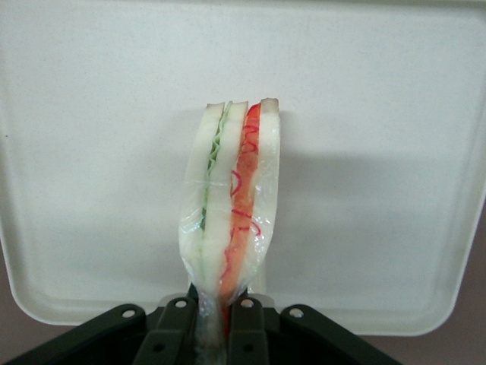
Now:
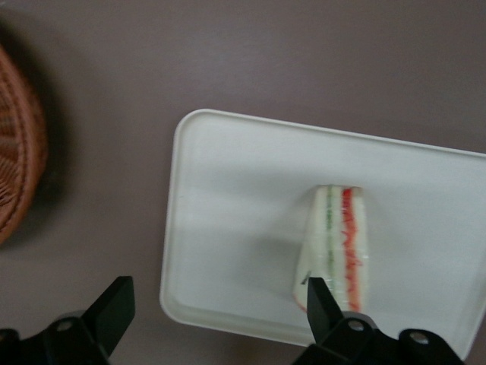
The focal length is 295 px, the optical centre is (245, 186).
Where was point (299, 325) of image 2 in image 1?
hidden
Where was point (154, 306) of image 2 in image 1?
[13, 309]
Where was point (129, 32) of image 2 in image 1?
out of view
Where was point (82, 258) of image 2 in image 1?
out of view
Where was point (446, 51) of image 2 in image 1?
out of view
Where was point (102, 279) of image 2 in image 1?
out of view
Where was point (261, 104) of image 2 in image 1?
out of view
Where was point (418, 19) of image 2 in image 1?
out of view
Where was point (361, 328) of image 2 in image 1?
on the gripper
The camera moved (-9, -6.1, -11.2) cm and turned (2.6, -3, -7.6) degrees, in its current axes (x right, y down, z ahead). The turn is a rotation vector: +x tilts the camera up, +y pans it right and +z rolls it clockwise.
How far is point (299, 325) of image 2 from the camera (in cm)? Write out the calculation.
Match in image 1: hidden, so can't triangulate
Depth by eye ≈ 37.1 cm
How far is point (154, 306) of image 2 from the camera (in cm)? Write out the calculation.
Match in image 1: (13, 309)
Lens distortion: small
Without the rotation = (13, 309) rotated by (-2.6, 3, 7.6) degrees = (19, 289)
Parallax in x = 19 - 154 = -135 px
Pixels from centre = 19 - 245 = -226 px
Depth = (focal length * move right - pixels from centre * move ahead) / parallax = (295 * (-9) - (-226) * (-11.2)) / (-135) = (-2655 - 2531.2) / (-135) = -5186.2 / (-135) = 38.4 cm
